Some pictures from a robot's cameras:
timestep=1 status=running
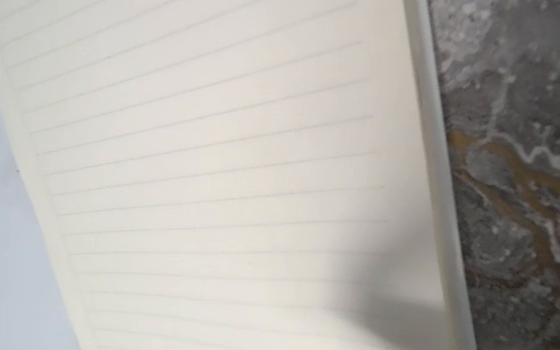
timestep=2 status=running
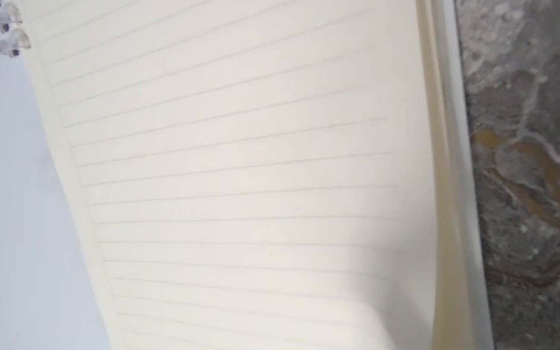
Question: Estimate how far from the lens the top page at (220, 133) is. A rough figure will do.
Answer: 14 cm.

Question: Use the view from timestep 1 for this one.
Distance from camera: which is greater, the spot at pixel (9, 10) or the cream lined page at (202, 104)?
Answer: The spot at pixel (9, 10).

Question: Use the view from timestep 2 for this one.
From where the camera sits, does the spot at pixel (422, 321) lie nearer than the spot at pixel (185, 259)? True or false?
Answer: True.

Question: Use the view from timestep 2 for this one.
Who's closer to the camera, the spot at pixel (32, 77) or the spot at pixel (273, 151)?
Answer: The spot at pixel (273, 151).

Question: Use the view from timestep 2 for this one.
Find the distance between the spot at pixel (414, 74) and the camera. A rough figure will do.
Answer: 10 cm.

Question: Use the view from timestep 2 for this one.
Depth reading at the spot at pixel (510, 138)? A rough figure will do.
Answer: 8 cm.

